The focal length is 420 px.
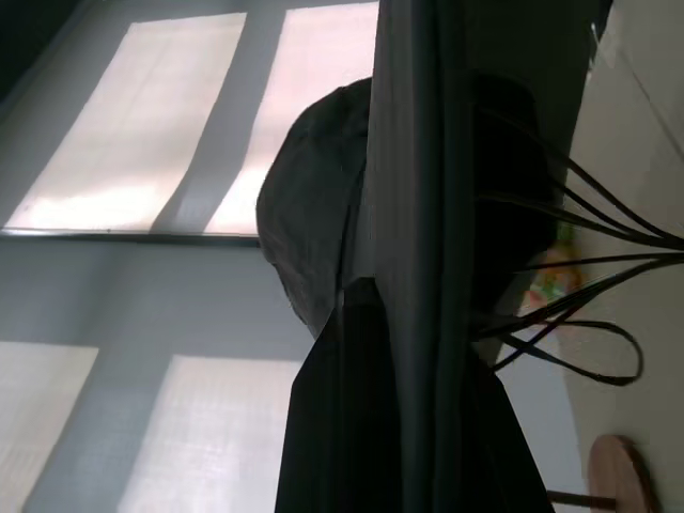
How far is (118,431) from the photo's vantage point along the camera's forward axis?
0.860 metres

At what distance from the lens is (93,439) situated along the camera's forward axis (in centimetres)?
85.9

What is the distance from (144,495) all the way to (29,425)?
332 mm

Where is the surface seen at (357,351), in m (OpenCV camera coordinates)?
(0.003, 0.015, 0.069)

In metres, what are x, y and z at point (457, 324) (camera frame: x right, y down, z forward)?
(0.017, 0.009, 0.060)

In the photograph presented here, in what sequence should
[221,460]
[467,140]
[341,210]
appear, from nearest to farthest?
[467,140], [341,210], [221,460]

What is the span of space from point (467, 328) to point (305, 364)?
3.4 centimetres

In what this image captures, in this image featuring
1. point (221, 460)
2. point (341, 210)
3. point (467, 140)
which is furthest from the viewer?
point (221, 460)

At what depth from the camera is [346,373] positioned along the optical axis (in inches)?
2.58

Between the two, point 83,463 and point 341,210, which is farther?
point 83,463

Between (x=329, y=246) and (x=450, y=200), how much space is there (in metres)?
0.099

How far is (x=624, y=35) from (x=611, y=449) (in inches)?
19.76

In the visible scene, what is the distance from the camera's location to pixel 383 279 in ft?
0.265

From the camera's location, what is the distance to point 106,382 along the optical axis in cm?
91.3

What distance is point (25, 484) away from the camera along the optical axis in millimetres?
843

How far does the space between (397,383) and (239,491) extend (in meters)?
0.837

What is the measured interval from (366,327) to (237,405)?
0.845m

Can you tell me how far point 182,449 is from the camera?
32.30 inches

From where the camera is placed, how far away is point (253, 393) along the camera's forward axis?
0.844m

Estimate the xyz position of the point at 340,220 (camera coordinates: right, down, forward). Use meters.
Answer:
(-0.001, -0.014, 0.157)

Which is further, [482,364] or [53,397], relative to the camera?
[53,397]

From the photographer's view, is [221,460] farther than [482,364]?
Yes

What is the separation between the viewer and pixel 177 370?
0.895 m
